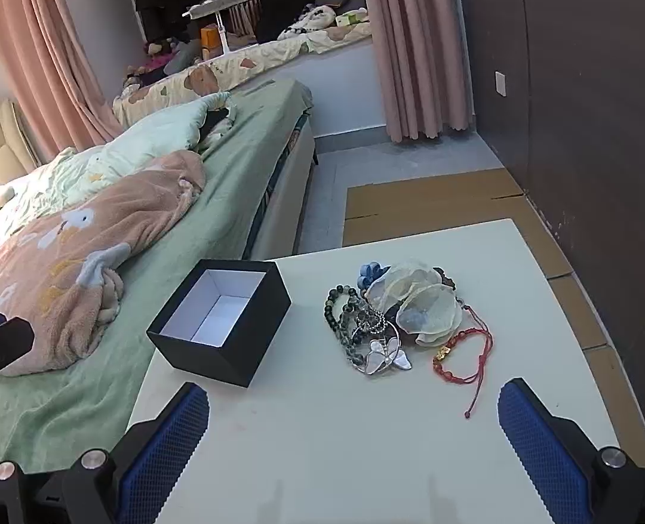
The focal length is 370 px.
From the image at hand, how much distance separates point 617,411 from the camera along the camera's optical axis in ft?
1.781

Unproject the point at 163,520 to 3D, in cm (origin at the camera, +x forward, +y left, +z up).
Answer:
(23.7, 14.3, -21.9)

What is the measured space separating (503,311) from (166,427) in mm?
322

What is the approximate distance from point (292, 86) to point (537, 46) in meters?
1.009

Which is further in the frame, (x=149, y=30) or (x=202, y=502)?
(x=149, y=30)

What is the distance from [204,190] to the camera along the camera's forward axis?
77.1 centimetres

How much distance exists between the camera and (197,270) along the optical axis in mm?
418

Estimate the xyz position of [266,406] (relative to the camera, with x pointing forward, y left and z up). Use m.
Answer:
(0.317, 0.053, -0.131)

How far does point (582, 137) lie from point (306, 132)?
1190 mm

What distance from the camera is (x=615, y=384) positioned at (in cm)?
59.0

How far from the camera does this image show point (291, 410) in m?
0.306

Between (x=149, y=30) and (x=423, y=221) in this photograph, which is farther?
(x=149, y=30)

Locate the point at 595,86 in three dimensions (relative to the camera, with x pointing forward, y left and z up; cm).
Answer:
(58.7, -60.1, 41.0)

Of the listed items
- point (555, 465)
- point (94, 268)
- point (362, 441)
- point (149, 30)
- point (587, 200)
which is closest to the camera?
point (555, 465)

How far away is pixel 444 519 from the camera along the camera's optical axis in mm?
197

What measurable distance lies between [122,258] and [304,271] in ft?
1.105

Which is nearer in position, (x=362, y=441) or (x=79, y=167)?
(x=362, y=441)

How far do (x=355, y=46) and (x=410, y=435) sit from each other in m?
1.773

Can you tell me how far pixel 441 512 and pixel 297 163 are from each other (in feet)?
4.141

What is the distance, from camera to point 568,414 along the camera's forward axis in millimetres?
221

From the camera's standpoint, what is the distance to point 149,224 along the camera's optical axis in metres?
0.648

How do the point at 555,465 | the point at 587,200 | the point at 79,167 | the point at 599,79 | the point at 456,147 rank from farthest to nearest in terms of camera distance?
the point at 456,147
the point at 79,167
the point at 587,200
the point at 599,79
the point at 555,465

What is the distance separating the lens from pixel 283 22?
1738 millimetres
